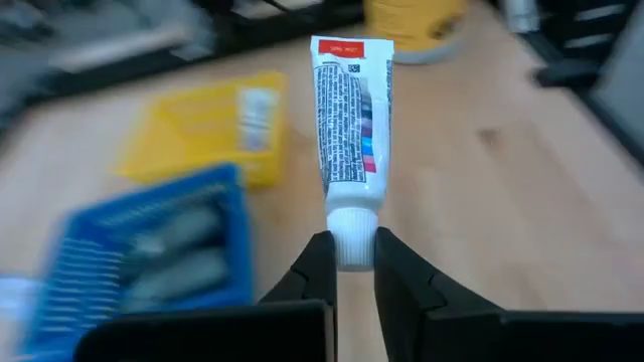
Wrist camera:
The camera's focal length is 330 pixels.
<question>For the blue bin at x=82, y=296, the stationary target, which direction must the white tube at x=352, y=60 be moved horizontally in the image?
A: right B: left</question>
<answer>B</answer>
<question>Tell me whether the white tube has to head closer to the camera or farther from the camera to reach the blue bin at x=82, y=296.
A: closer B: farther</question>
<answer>B</answer>
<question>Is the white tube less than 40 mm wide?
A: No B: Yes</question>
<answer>B</answer>
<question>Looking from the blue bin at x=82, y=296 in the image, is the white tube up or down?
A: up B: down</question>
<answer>A</answer>
